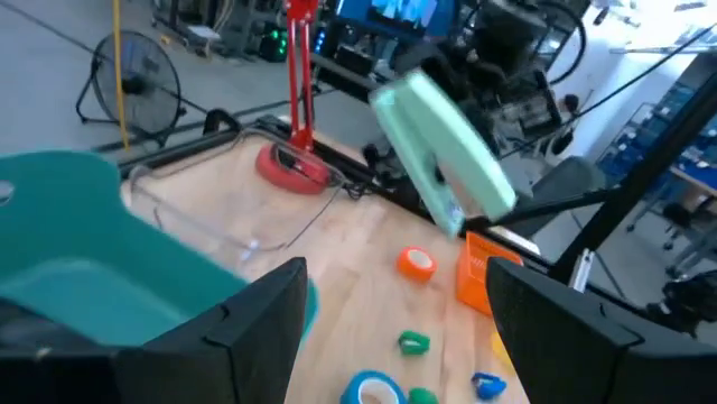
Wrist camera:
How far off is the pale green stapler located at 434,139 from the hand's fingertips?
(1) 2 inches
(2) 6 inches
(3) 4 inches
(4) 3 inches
(2)
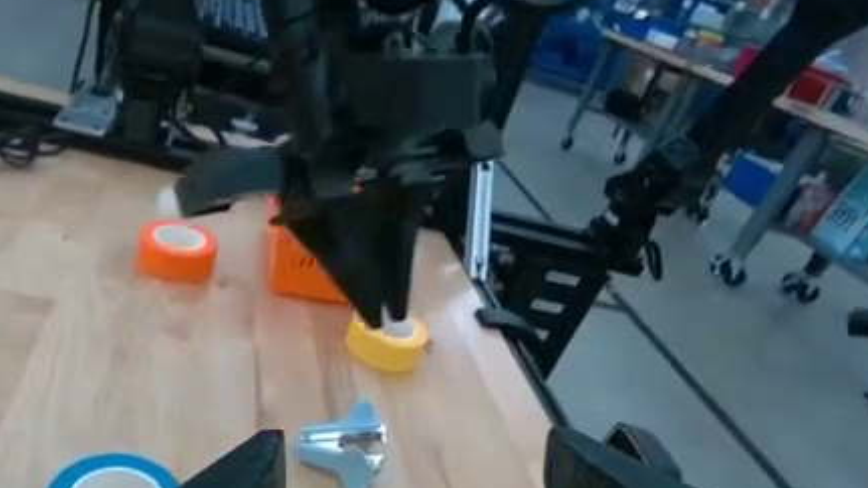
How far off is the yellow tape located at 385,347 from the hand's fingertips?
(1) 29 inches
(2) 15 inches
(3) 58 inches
(2)
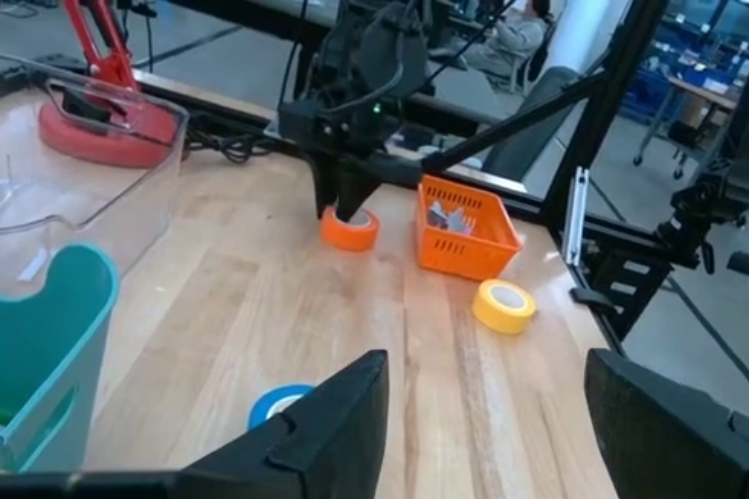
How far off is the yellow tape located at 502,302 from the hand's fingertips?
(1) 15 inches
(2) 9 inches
(1)
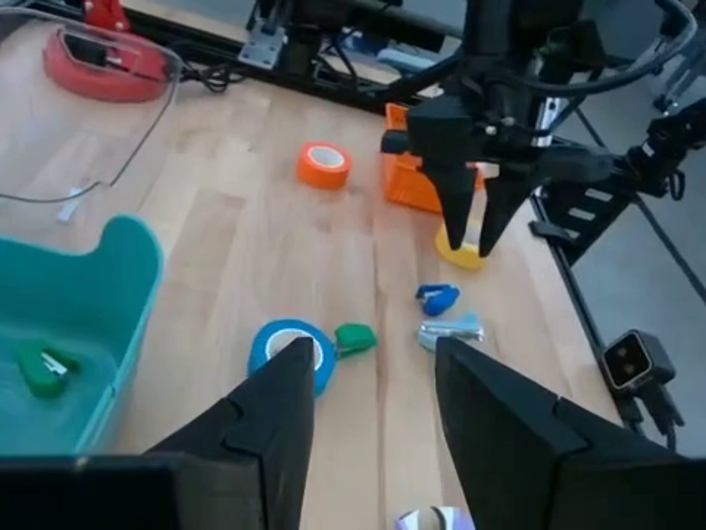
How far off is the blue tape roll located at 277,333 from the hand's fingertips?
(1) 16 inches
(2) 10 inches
(2)
